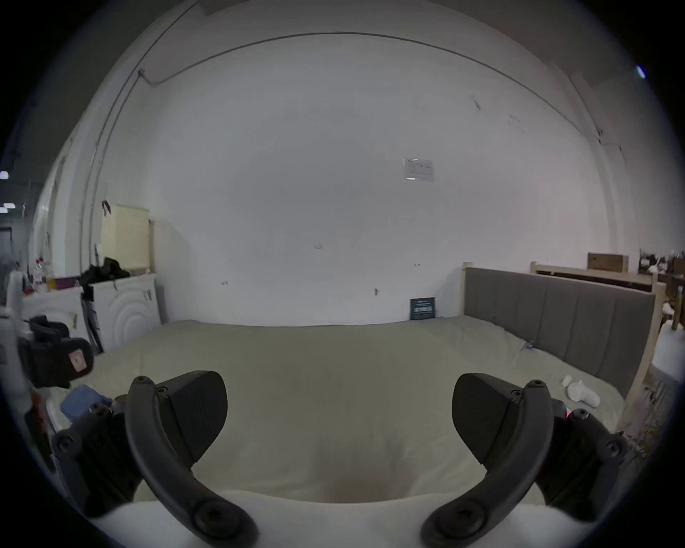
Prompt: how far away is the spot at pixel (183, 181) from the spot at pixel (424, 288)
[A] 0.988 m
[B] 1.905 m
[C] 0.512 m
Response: [B] 1.905 m

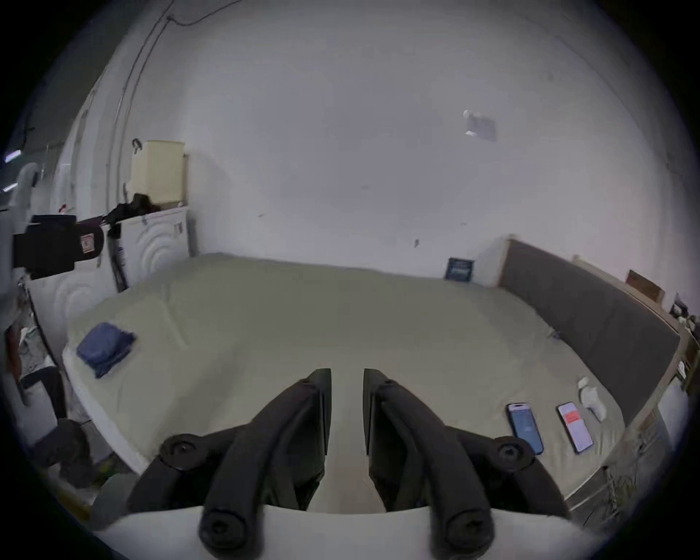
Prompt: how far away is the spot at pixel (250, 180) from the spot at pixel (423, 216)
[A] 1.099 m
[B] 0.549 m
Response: [A] 1.099 m

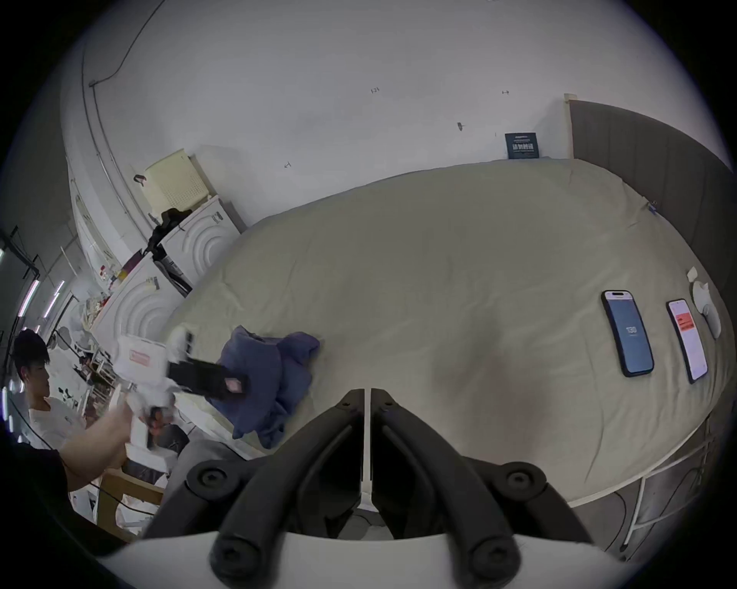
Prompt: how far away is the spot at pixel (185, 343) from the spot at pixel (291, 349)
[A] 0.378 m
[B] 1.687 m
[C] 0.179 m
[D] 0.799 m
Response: [C] 0.179 m

